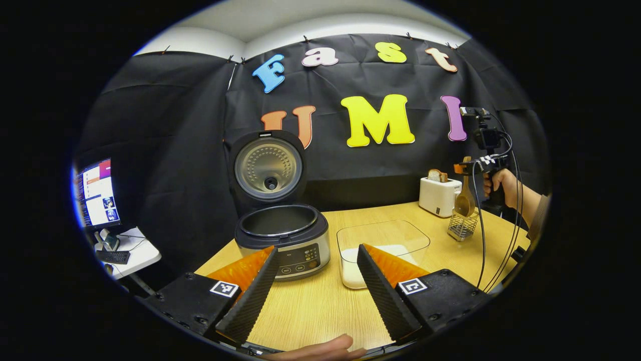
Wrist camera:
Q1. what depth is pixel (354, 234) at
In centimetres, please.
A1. 47.4

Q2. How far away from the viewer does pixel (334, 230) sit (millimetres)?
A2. 572

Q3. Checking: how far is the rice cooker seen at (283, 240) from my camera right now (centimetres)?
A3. 27.5

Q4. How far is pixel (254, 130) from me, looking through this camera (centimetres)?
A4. 83.2

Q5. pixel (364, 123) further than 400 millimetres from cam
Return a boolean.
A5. True

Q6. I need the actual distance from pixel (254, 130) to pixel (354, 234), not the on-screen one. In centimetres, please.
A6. 81.3

